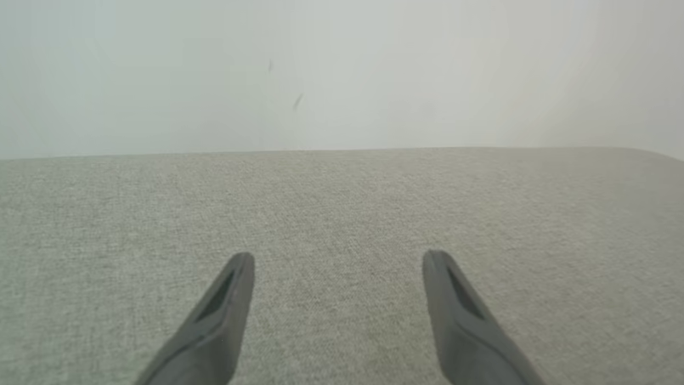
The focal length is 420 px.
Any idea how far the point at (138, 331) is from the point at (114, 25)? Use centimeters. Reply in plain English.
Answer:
Measured in 3D, the distance from the point at (138, 331) to the point at (114, 25) is 34.8 centimeters.
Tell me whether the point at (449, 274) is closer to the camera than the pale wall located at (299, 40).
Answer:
Yes.
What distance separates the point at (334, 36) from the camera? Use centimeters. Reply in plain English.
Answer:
The scene depth at the point at (334, 36) is 46.2 centimeters.
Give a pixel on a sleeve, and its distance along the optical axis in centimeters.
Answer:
I can't tell, because I don't see any sleeve.
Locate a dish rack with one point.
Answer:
No dish rack in view, so I can't say.
